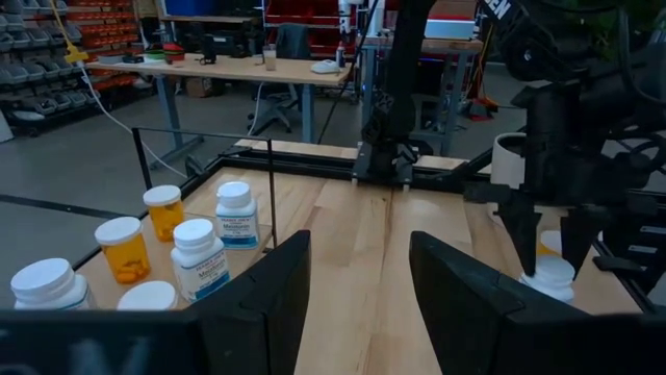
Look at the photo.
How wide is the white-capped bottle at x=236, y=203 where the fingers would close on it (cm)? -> About 4.7 centimetres, judging by the image.
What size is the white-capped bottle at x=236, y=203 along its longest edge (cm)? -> I'd put the white-capped bottle at x=236, y=203 at 8.8 centimetres.
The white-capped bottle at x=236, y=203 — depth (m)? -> Somewhere near 0.413 metres.
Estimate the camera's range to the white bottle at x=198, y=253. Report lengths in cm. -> 34.4 centimetres, roughly.
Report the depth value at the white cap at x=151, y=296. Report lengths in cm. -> It's roughly 28.9 centimetres from the lens.
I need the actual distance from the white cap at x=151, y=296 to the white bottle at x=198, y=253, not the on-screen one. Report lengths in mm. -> About 64 millimetres, straight-line.
